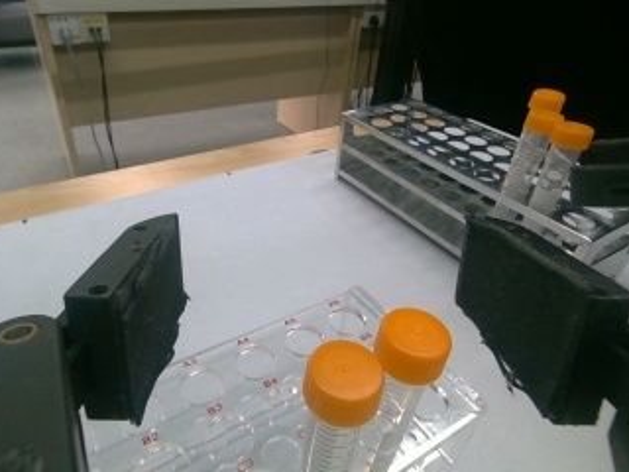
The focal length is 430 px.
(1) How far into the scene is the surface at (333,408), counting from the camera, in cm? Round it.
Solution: That's 11 cm.
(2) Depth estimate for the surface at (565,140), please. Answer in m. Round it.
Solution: Its depth is about 0.27 m.
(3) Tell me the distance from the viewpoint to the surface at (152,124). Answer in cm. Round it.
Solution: 233 cm, roughly.
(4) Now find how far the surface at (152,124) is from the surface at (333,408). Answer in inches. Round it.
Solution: Somewhere around 98 in.
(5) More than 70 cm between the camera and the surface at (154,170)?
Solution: No
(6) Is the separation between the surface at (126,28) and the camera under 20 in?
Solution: No
